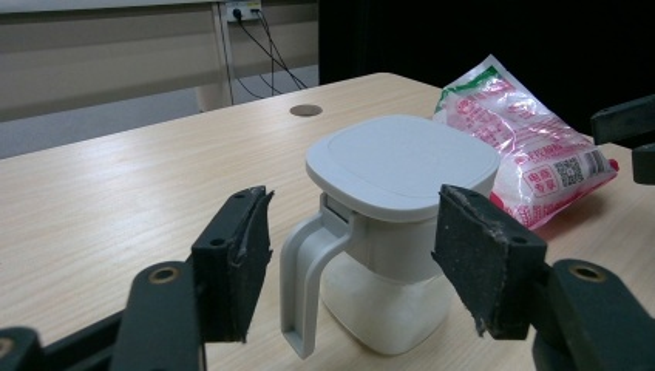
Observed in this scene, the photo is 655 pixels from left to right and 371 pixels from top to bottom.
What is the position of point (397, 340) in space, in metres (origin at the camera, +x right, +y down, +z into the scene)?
(0.039, 0.086, 0.185)

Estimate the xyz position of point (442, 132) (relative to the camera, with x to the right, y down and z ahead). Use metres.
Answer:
(0.061, -0.028, 0.177)

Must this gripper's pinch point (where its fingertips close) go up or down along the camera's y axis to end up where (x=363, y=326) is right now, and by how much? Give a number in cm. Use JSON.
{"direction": "down", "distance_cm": 7.2}

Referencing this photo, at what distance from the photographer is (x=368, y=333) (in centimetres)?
18.8

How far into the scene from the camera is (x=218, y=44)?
1.475 m

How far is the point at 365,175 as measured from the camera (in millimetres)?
143

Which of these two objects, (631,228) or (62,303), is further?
(631,228)

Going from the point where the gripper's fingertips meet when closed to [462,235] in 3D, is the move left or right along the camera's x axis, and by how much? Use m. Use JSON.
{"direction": "right", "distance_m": 0.025}

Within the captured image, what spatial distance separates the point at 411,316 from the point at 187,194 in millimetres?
239

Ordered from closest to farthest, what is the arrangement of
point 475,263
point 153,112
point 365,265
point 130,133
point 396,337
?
point 475,263 → point 365,265 → point 396,337 → point 130,133 → point 153,112

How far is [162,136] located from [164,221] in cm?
18.1

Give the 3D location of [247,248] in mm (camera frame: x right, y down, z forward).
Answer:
(-19, 15, 80)

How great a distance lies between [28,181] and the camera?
337mm

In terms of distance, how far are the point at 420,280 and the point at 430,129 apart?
8.0 cm

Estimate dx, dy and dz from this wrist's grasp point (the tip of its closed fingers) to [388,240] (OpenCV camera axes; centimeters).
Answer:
(1.6, 1.6, 3.0)

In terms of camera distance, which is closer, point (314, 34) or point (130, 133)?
point (130, 133)

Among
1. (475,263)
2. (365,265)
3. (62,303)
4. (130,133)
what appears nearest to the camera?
(475,263)

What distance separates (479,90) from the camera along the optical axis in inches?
14.77

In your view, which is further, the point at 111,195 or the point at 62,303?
the point at 111,195

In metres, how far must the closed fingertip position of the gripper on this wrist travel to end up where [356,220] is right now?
0.029

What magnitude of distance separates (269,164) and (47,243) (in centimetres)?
20.4

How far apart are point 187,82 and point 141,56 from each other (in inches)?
8.03

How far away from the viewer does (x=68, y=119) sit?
1.802m

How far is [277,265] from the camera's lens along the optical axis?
25.1 centimetres

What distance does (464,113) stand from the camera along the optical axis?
1.120 ft

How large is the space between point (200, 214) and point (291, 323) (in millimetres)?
164

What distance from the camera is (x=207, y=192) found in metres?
0.327
